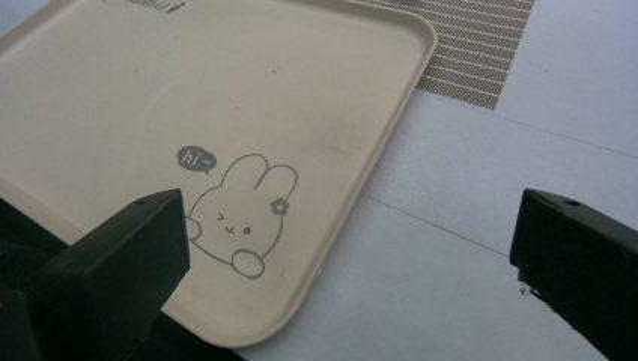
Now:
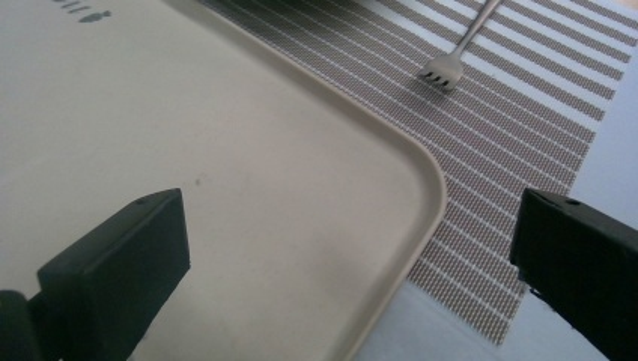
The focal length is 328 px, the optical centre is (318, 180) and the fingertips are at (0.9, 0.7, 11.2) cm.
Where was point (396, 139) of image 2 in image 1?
[394, 16]
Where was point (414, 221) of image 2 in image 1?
[418, 61]
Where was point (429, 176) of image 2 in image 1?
[422, 32]
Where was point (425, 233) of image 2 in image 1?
[422, 63]
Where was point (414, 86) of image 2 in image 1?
out of view
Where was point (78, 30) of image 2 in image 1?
[169, 18]
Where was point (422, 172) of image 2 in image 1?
[418, 32]
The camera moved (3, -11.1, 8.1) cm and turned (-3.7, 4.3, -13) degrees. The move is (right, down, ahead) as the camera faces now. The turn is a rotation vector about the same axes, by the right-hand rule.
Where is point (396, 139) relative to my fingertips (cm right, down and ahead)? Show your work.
Same point in image 1: (394, 16)
Lens distortion: small
Without the rotation = (394, 16) rotated by (3.7, -4.3, 13) degrees = (408, 11)
Disparity in y = 11 - 139 = -128 px
Pixels from centre = 11 - 180 = -169 px
Depth = (focal length * move down - pixels from centre * move ahead) / disparity = (328 * (-11.1) - (-169) * 8.1) / (-128) = (-3640.8 - (-1368.9)) / (-128) = -2271.9 / (-128) = 17.7 cm
Right of the camera = (x - centre x) * depth / focal length = (396 - 318) * 17.7 / 328 = 4.2 cm
Down from the camera = (y - centre y) * depth / focal length = (139 - 180) * 17.7 / 328 = -2.2 cm
Offset = (right, down, depth) - fingertips = (4.2, -2.2, 17.7) - (0.9, 0.7, 11.2) = (3.3, -2.9, 6.5) cm
If I closed now, would that point be between the fingertips? no
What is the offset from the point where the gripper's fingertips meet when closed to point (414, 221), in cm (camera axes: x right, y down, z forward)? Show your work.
Same point in image 1: (418, 61)
Lens distortion: small
Without the rotation = (418, 61) rotated by (3.7, -4.3, 13) degrees = (420, 63)
Disparity in y = 63 - 221 = -158 px
Pixels from centre = 63 - 180 = -117 px
Depth = (focal length * move down - pixels from centre * move ahead) / disparity = (328 * (-11.1) - (-117) * 8.1) / (-158) = (-3640.8 - (-947.7)) / (-158) = -2693.1 / (-158) = 17.0 cm
Right of the camera = (x - centre x) * depth / focal length = (414 - 318) * 17.0 / 328 = 5.0 cm
Down from the camera = (y - centre y) * depth / focal length = (221 - 180) * 17.0 / 328 = 2.1 cm
Offset = (right, down, depth) - fingertips = (5.0, 2.1, 17.0) - (0.9, 0.7, 11.2) = (4.1, 1.4, 5.8) cm
If I closed now, would that point be between the fingertips? no
